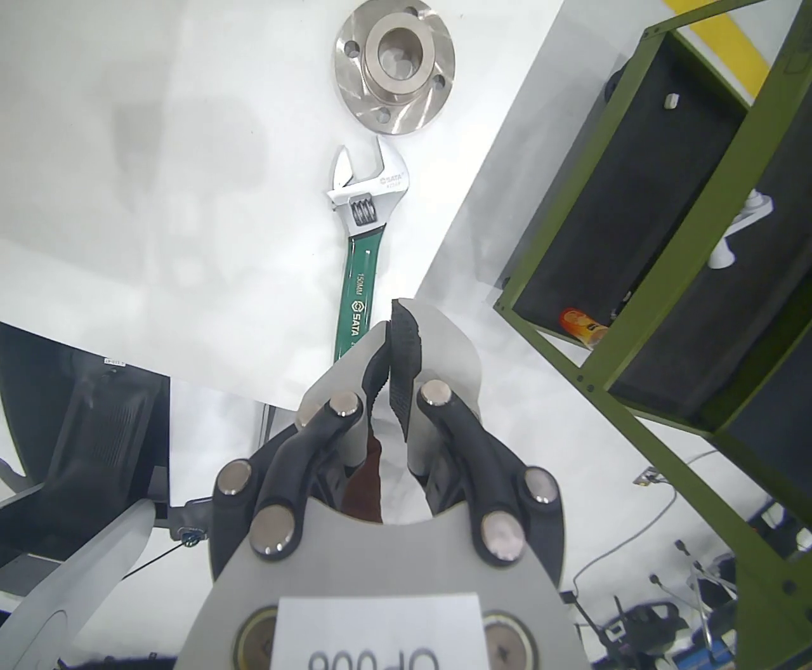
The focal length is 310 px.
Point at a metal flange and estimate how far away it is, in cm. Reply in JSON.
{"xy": [393, 47], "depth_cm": 12.7}
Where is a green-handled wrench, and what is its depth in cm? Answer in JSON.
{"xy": [365, 203], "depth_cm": 16.1}
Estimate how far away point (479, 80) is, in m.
0.146
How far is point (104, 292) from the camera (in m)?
0.177
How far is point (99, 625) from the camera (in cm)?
130.5
